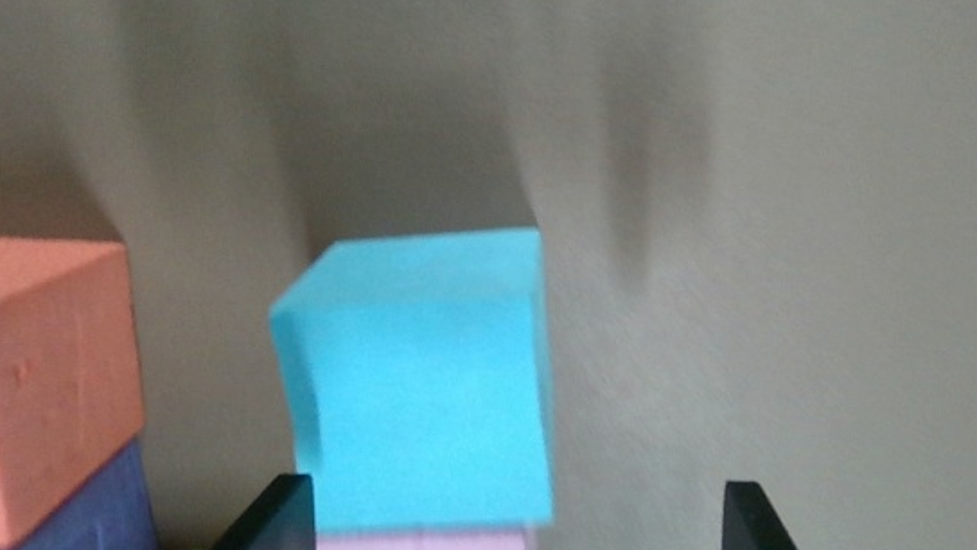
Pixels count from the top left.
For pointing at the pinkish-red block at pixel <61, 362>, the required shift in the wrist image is up.
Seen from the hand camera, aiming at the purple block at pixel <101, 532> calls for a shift down.
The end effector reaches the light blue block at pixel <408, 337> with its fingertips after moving twenty-three millimetres to the left, forty-six millimetres up and eleven millimetres back.
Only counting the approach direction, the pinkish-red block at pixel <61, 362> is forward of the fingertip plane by twenty millimetres.
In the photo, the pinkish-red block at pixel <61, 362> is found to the left of the gripper.
